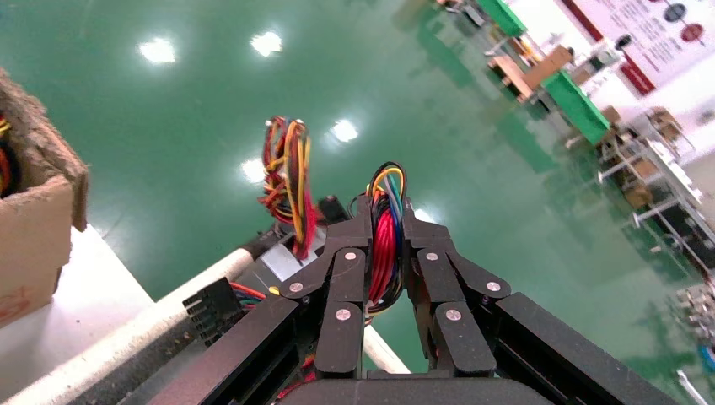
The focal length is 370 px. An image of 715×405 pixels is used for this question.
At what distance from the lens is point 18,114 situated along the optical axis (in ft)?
1.01

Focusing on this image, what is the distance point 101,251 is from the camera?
0.53 m
